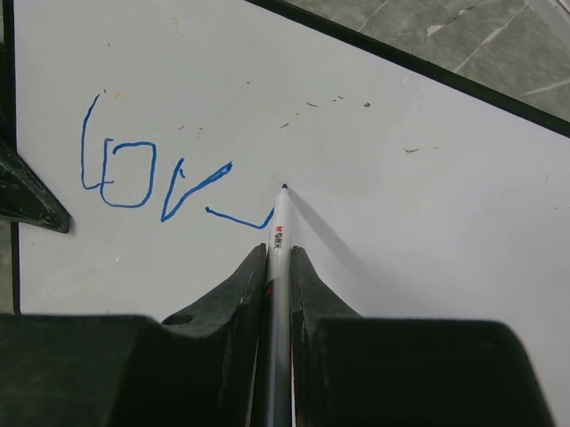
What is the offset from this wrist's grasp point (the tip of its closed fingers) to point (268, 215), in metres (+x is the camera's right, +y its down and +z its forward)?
(-0.008, -0.016, 0.052)

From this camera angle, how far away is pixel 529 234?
0.175 metres

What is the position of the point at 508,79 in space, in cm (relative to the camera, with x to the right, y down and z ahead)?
(21.3, -13.0, 34.1)

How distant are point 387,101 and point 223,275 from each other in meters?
0.144

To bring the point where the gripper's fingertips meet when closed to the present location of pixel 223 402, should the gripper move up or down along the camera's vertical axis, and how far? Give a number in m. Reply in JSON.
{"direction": "down", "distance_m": 0.019}

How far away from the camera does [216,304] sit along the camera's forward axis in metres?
0.086

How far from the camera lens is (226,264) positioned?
0.223 m

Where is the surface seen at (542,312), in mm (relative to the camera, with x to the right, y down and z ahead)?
(139, 56, 191)

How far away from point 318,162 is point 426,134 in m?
0.054

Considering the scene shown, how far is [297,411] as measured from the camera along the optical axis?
77 millimetres

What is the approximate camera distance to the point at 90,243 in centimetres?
23.9

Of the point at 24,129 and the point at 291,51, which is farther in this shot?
the point at 24,129

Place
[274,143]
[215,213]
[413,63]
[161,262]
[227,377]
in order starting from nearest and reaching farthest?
1. [227,377]
2. [413,63]
3. [274,143]
4. [215,213]
5. [161,262]

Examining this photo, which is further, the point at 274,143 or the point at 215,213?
the point at 215,213

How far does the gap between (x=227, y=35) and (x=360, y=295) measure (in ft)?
0.522

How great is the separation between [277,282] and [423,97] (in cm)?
10.6

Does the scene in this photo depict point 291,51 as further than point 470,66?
No

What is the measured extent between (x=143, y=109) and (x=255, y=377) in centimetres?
15.2

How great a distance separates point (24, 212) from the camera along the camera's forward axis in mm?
224

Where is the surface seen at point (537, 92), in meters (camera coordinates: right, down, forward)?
(0.240, -0.116, 0.338)

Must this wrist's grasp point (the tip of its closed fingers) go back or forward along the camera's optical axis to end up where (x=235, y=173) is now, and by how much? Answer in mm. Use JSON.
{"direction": "forward", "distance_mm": 44}

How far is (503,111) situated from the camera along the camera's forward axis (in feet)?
0.508

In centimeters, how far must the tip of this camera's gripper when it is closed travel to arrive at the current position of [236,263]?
7.9

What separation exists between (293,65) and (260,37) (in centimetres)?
1.9

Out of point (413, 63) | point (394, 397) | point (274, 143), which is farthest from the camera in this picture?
point (274, 143)

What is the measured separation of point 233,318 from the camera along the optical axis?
0.076 m

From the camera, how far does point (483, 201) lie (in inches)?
6.82
